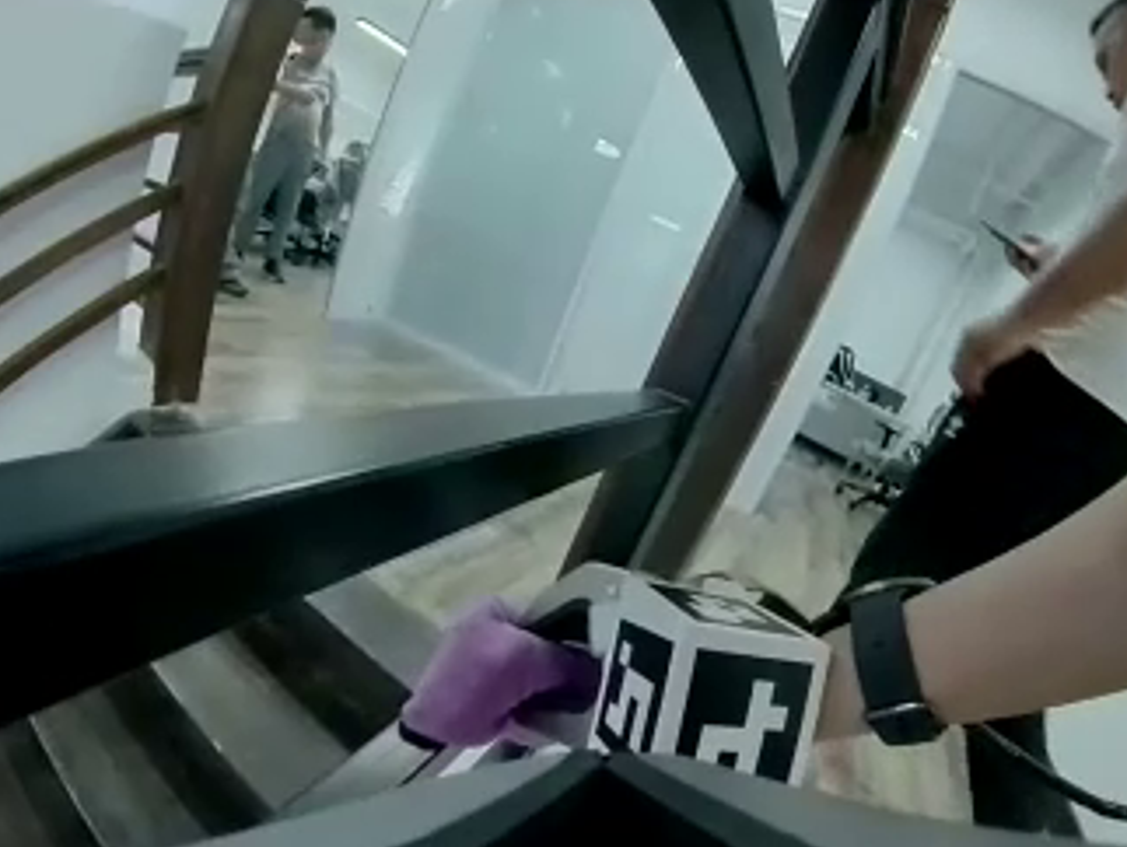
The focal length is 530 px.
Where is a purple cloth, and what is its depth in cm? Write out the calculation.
Position in the image: (488, 677)
Opposite edges: (473, 745), (537, 636)
Size in pixels = sqrt((537 - 473)**2 + (745 - 636)**2) = 126 px
Physical size ~ 7.5 cm
Depth = focal length * physical size / size in pixels = 530 * 7.5 / 126 = 31.5 cm
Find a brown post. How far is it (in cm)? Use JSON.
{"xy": [190, 271], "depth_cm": 106.7}
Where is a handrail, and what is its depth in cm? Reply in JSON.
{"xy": [159, 120], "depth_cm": 85.2}
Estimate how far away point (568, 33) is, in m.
2.302
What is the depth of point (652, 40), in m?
2.152
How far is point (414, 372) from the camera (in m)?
2.378
